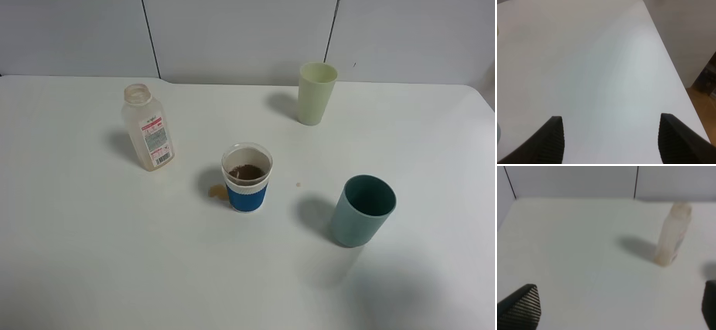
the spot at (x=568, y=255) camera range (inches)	19.4
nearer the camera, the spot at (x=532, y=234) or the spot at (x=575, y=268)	spot at (x=575, y=268)
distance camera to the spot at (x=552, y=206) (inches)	26.4
